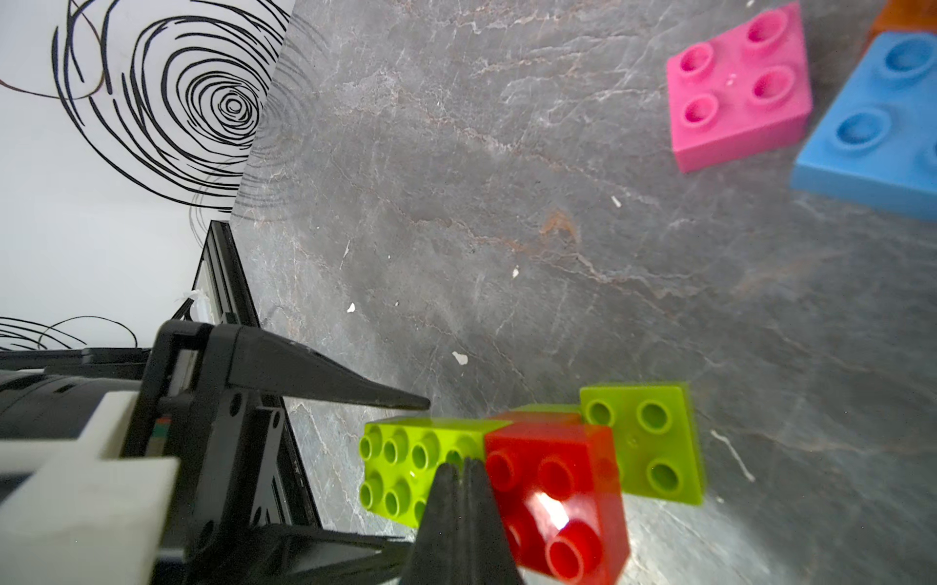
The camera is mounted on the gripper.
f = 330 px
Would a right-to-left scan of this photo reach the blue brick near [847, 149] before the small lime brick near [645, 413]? Yes.
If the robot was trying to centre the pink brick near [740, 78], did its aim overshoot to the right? No.
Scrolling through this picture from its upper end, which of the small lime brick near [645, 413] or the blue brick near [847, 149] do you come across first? The blue brick.
